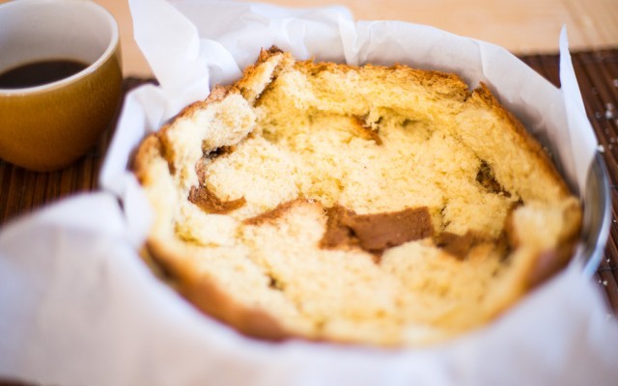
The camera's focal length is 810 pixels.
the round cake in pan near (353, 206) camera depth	41.8 cm
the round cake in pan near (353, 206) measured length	21.5 cm
